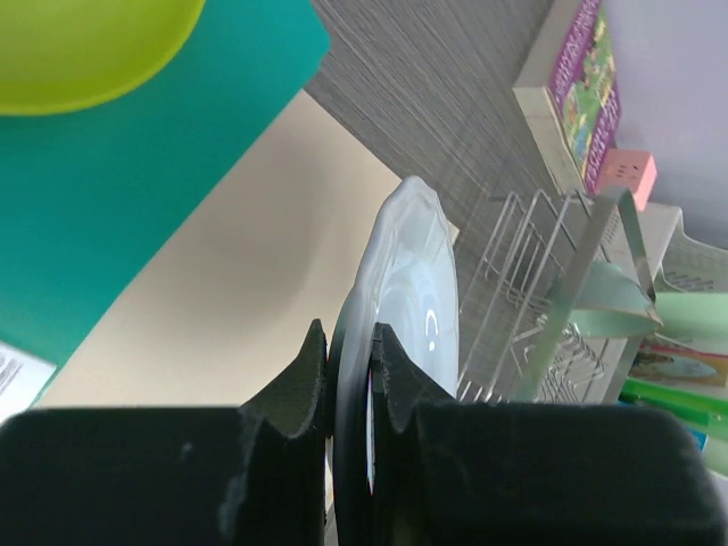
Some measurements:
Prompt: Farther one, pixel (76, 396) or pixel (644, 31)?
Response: pixel (644, 31)

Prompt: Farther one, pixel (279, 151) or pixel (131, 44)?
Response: pixel (279, 151)

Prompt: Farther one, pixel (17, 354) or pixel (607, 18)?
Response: pixel (607, 18)

